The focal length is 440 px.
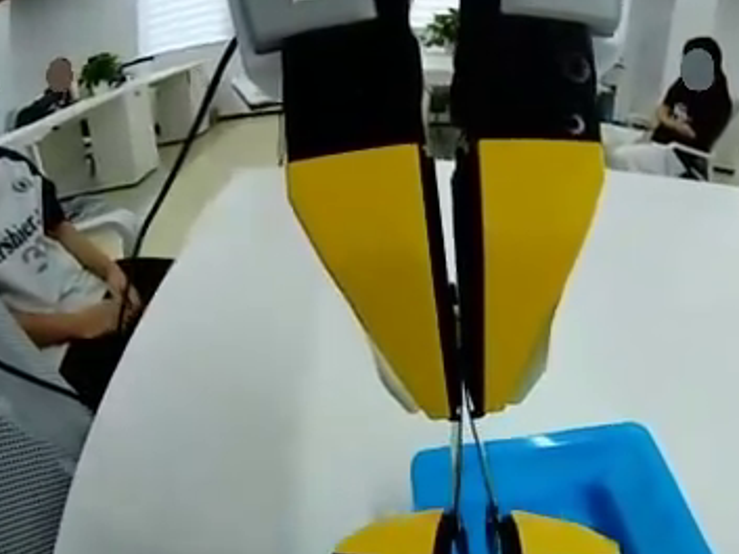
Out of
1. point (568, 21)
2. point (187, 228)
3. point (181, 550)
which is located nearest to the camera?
point (568, 21)

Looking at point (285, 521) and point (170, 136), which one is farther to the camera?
point (170, 136)

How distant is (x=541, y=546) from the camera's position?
0.241 feet

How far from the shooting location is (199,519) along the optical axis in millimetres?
211

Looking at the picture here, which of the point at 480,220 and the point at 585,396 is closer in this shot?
the point at 480,220

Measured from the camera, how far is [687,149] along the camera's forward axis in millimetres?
1673

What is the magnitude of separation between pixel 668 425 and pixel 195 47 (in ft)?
15.86

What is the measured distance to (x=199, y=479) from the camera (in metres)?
0.23

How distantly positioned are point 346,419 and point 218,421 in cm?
8.7

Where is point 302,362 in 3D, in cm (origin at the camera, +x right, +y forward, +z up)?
(-5.0, 31.6, -6.1)

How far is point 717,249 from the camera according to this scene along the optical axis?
0.44 m

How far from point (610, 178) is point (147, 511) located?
0.74 metres

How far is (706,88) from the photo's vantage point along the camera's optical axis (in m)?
1.51

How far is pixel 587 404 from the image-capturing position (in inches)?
10.30

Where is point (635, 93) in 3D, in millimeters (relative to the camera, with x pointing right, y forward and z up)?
(2443, 3471, 1882)

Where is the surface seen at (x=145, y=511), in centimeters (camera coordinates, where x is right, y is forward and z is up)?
(-14.3, 21.4, -13.0)

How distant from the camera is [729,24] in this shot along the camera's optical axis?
250.2 cm

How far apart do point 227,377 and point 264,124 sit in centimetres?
426.3

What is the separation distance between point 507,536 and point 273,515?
17.3 cm

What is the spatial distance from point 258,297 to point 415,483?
0.25 m

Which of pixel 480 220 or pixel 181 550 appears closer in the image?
pixel 480 220

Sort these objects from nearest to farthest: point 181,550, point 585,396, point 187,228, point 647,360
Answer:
point 181,550 < point 585,396 < point 647,360 < point 187,228

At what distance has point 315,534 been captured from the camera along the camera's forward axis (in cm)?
20.4
